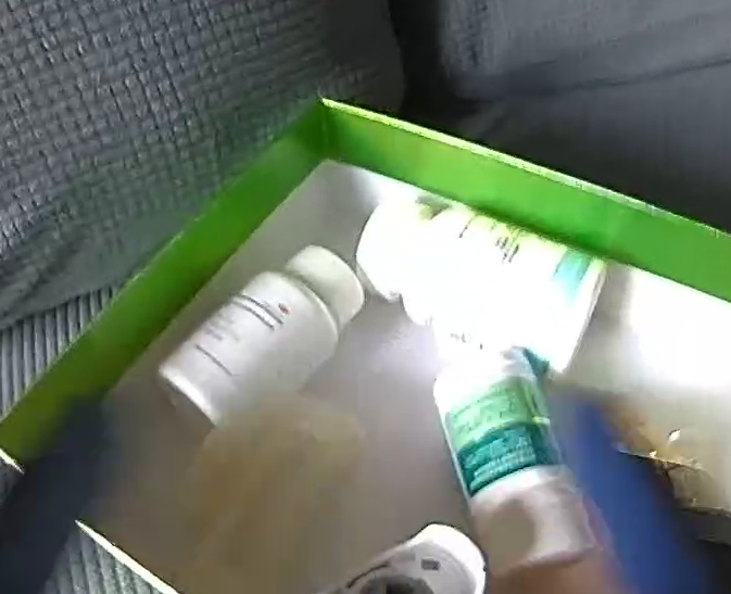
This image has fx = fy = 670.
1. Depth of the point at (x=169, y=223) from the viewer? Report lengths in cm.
28.2
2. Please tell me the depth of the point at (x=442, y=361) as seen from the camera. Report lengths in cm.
26.0
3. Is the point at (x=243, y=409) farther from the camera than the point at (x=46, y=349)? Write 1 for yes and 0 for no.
0
